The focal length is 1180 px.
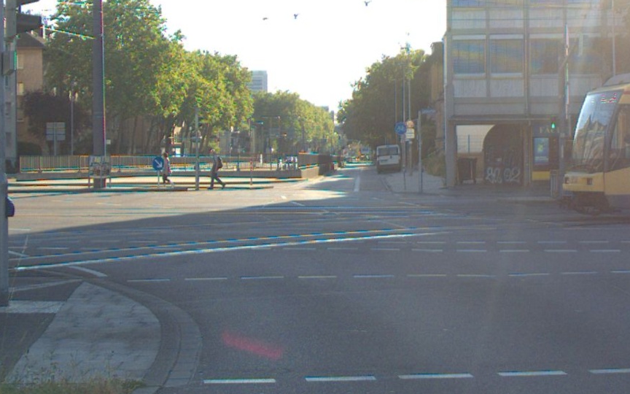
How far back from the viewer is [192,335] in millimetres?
10087

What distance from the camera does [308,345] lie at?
9.62 m

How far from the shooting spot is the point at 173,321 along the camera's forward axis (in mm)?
10883

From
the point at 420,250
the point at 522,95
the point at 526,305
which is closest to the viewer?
the point at 526,305

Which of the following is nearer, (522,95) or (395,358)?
(395,358)

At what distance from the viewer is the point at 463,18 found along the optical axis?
180 feet

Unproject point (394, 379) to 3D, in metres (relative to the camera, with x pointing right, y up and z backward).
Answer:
(0.54, -1.19, -8.13)

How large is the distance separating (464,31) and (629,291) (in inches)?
1677

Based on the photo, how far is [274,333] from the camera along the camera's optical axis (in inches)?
399

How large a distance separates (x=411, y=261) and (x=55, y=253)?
5.79 m

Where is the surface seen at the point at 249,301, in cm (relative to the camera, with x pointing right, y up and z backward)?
(-67, -104, -1239)

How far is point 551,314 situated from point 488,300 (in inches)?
40.4

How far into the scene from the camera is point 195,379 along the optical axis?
809 cm

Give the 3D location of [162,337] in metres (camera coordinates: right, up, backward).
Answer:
(-1.28, -1.12, -10.02)

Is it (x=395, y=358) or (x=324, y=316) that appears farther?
(x=324, y=316)

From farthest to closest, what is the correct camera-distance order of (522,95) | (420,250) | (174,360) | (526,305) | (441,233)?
(522,95) → (441,233) → (420,250) → (526,305) → (174,360)

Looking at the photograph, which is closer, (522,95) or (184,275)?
(184,275)

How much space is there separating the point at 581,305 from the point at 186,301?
4.09 meters

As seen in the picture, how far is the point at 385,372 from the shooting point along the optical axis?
837 cm

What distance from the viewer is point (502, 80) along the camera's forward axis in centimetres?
5469

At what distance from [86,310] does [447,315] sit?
3502mm

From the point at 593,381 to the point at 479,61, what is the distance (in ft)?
156

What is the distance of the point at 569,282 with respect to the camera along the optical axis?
14.2 m
